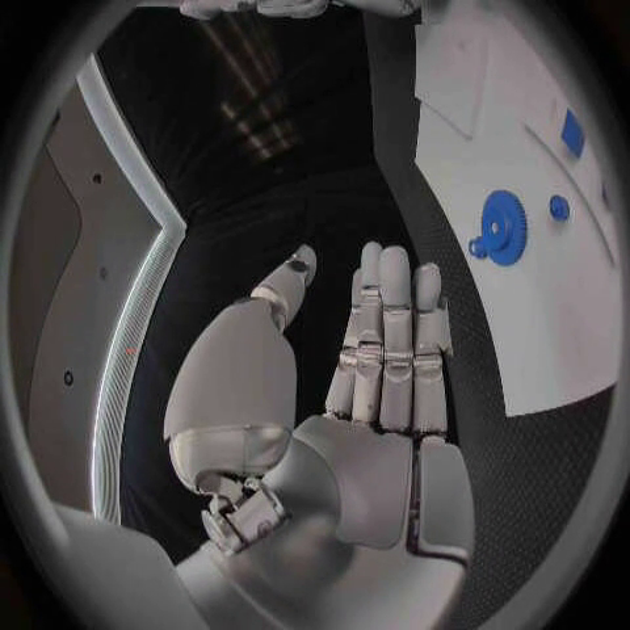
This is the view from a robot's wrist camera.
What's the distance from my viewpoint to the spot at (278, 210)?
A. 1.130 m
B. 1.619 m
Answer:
A
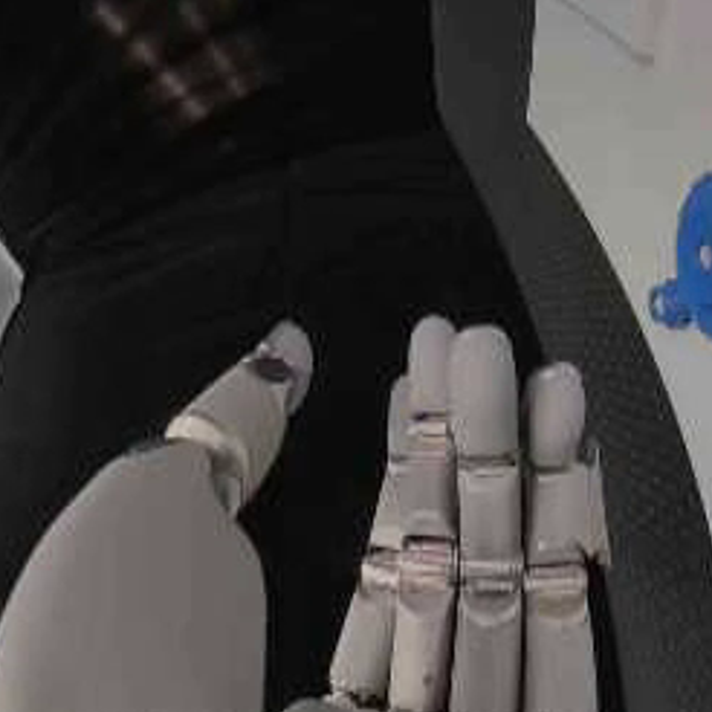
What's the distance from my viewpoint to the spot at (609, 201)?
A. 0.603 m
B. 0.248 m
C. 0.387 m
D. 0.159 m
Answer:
B
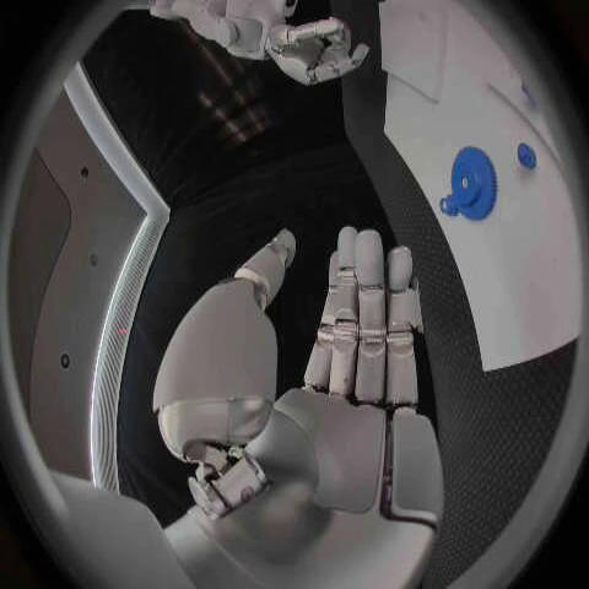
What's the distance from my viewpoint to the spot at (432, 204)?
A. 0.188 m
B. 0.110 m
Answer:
A
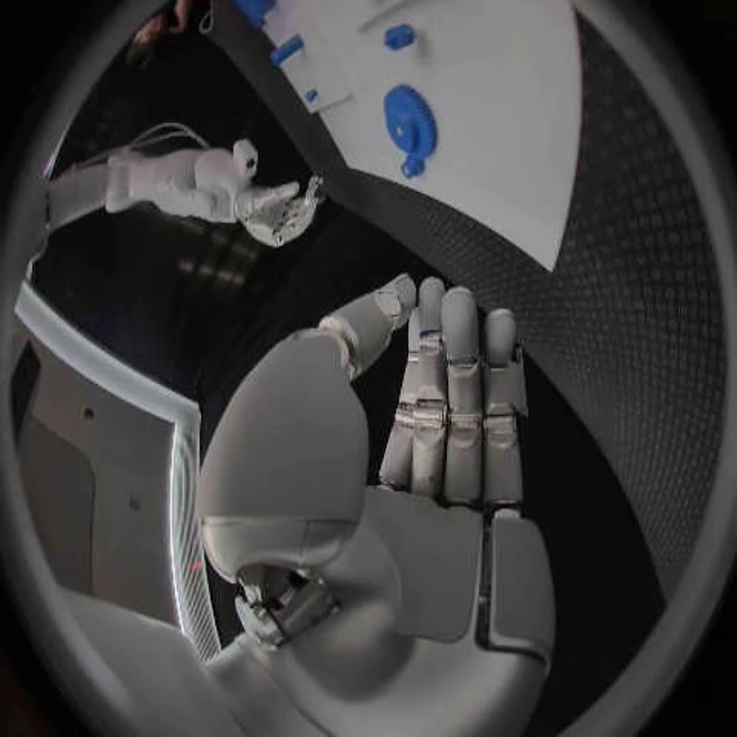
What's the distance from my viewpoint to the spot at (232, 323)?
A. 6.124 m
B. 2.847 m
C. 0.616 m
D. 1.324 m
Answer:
D
